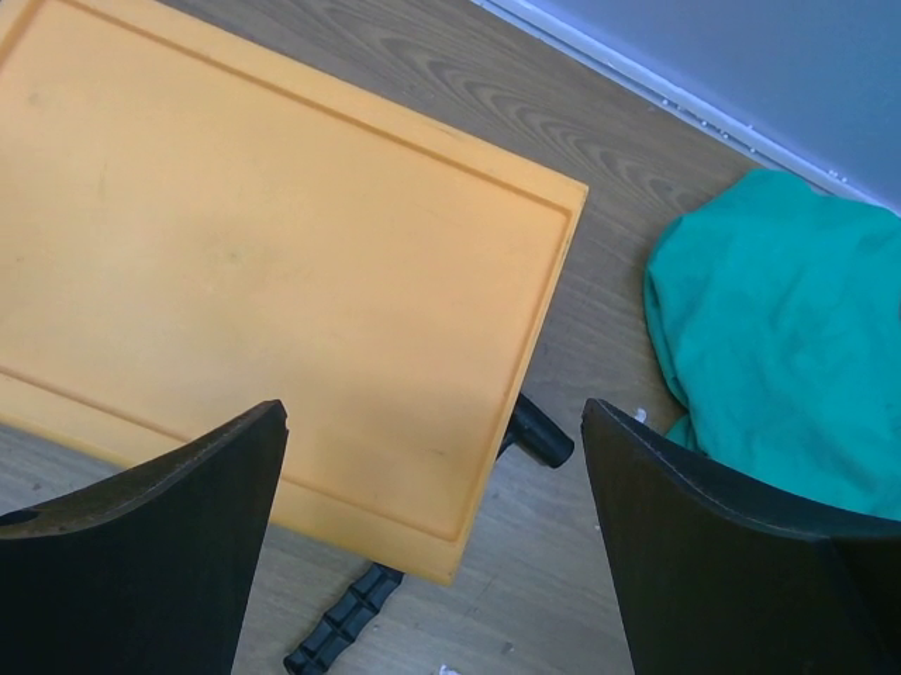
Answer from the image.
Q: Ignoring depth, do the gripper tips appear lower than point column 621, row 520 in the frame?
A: no
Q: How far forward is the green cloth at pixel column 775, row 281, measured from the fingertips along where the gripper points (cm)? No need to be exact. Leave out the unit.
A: 16
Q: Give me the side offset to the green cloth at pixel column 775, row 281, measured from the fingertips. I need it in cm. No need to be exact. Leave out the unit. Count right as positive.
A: 20
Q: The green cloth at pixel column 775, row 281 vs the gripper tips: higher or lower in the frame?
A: higher
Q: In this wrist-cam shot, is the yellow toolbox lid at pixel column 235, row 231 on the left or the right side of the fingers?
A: left
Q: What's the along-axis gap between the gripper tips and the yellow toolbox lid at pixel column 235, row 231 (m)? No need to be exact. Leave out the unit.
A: 0.08
